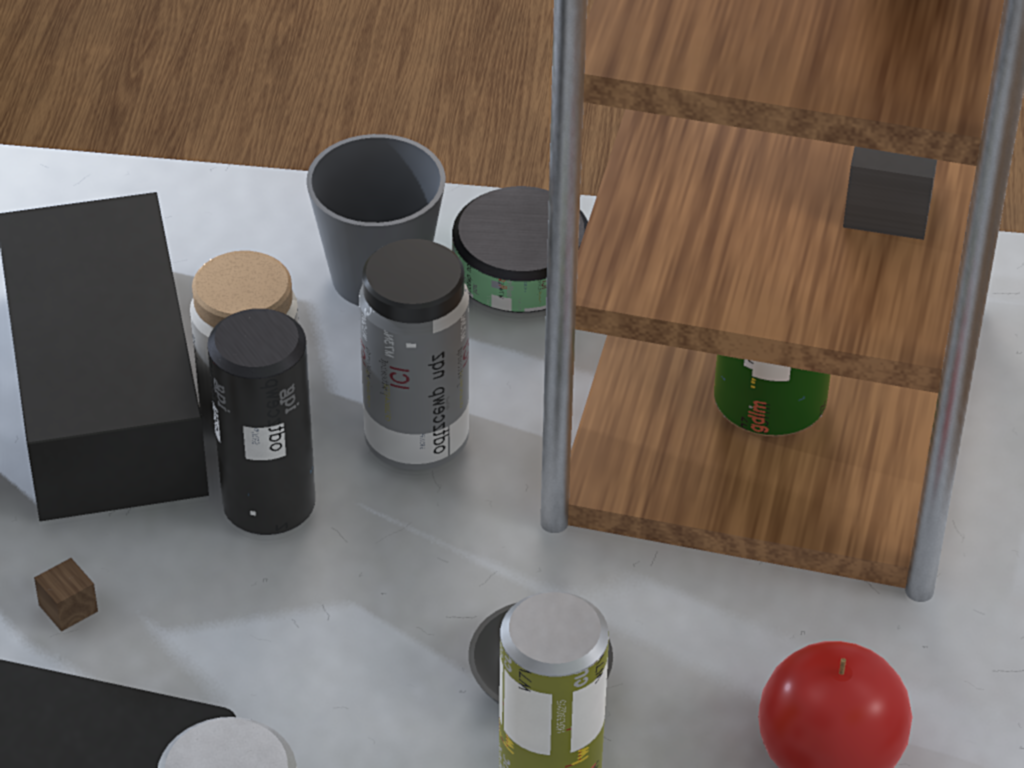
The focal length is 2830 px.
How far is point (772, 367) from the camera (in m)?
1.586
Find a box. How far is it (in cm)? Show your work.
Location: (101, 357)
Endpoints: (16, 368), (186, 342)
Size in the image = √((186 - 16)² + (368 - 342)²) = 172 px
Real size ≈ 9.7 cm
Distance = focal length × real size / size in the image = 2830 × 9.7 / 172 = 159.6 cm
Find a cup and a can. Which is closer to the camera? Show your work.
Cup: at (372, 195), depth ≈ 174.2 cm
Can: at (262, 420), depth ≈ 152.6 cm
Comparison: 152.6 < 174.2
Closer: can
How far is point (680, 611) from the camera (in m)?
1.561
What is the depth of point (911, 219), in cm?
151.1
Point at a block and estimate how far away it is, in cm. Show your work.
Location: (889, 193)
Endpoints: (848, 186), (930, 199)
Size in the image = √((930 - 848)² + (199 - 186)²) = 83 px
Real size ≈ 4.4 cm
Distance = focal length × real size / size in the image = 2830 × 4.4 / 83 = 150.0 cm
